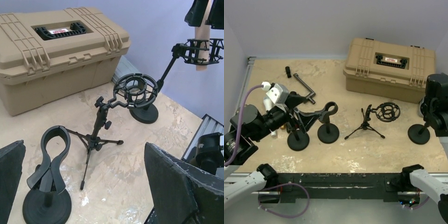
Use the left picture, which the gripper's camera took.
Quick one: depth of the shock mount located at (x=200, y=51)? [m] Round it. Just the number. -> 0.49
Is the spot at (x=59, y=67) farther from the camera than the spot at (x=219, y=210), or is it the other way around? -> spot at (x=59, y=67)
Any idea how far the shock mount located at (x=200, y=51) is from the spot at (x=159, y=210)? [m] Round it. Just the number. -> 0.46
